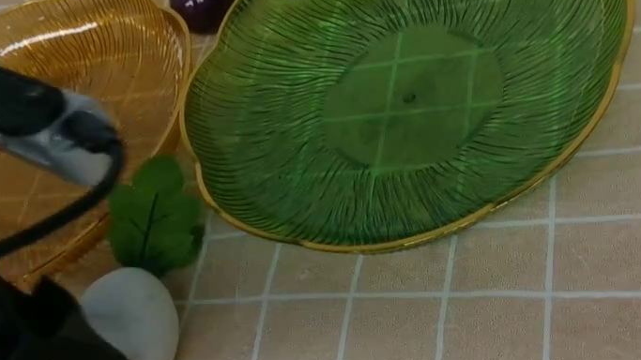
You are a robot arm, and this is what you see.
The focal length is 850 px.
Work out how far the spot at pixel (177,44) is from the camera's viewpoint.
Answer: 0.555 m.
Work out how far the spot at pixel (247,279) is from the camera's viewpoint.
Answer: 0.460 m.
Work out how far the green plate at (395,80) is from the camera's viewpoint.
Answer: 0.499 m.
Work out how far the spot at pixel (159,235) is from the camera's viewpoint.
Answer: 0.486 m.
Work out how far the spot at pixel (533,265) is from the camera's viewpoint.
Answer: 0.396 m.
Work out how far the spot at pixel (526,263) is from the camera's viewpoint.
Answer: 0.398 m.
